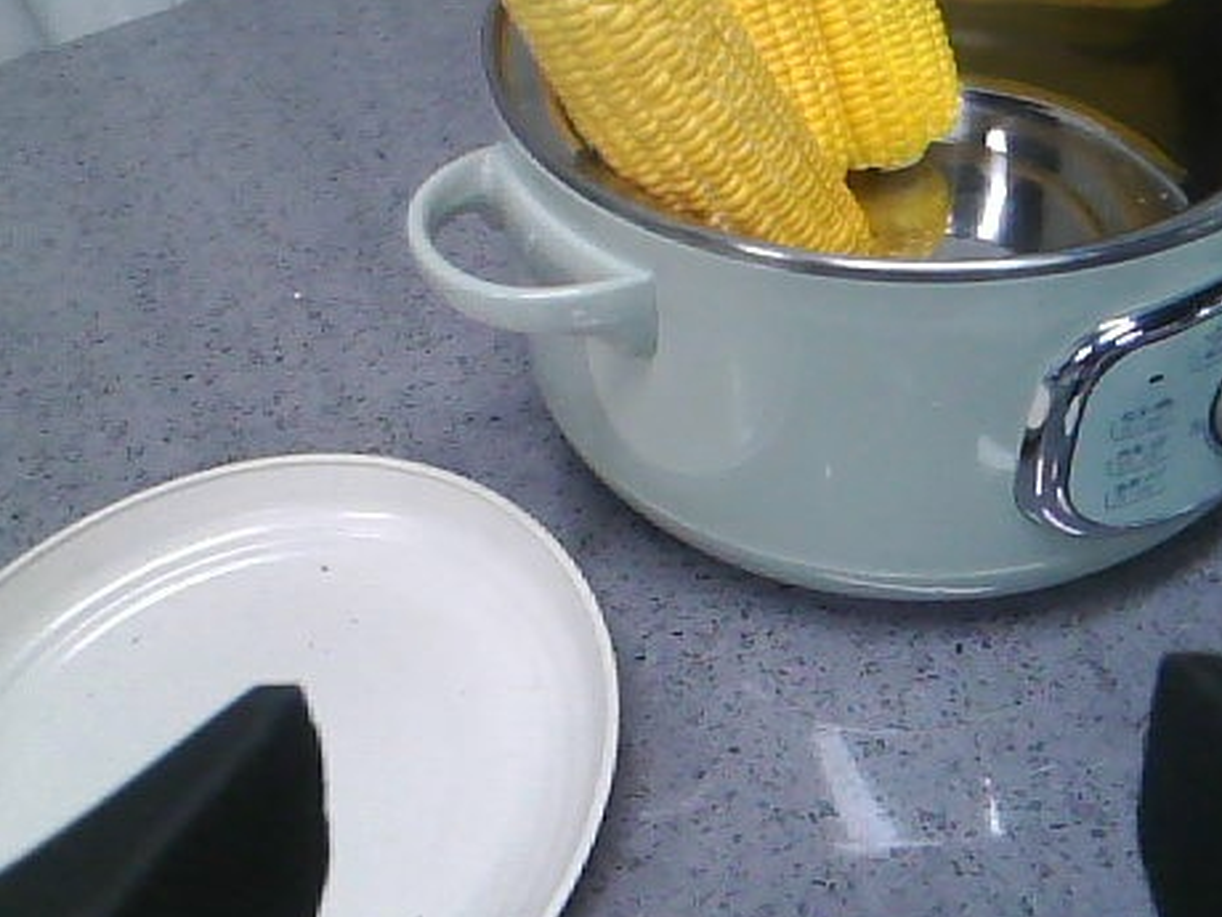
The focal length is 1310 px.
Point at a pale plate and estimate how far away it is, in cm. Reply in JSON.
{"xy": [439, 633], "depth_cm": 37.8}
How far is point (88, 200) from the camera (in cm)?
55.5
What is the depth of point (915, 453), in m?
0.315
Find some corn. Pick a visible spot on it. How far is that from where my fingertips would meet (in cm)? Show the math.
Where the fingertips would meet: pixel (736, 754), depth ≈ 12.0 cm
Corn: pixel (660, 75), depth ≈ 30.4 cm
Ahead = object depth - fingertip depth = 30.4 - 12.0 = 18.4 cm
Right of the fingertips ≈ -1.7 cm
Down from the fingertips ≈ -11.1 cm
Total distance = √(ahead² + right² + down²) = √(18.4² + (-1.7)² + (-11.1)²) = 21.6 cm
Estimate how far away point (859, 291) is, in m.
0.286
